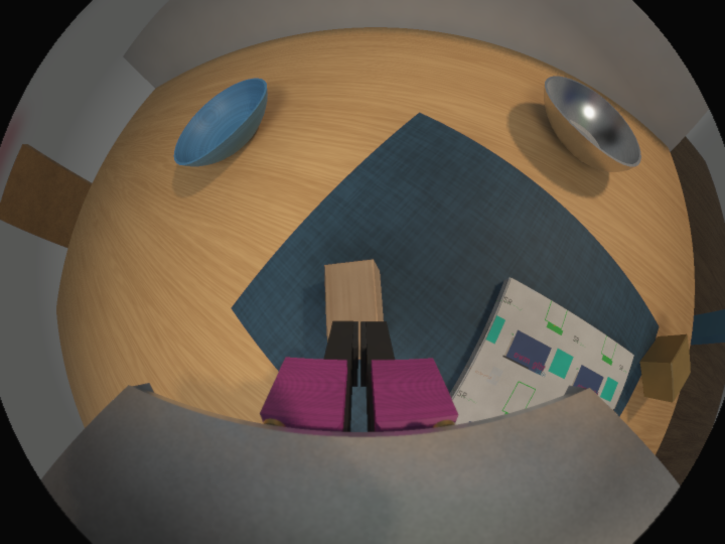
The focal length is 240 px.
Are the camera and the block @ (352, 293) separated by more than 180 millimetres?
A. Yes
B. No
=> B. No
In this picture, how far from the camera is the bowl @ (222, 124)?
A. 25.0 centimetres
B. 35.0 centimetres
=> A. 25.0 centimetres
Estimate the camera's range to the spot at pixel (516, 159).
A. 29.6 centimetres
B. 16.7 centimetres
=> B. 16.7 centimetres
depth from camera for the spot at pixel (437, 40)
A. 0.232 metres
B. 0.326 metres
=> A. 0.232 metres
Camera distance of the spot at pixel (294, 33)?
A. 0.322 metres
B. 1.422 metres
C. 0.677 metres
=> A. 0.322 metres
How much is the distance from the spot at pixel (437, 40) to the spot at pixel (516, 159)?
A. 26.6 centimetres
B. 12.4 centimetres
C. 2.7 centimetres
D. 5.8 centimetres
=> A. 26.6 centimetres
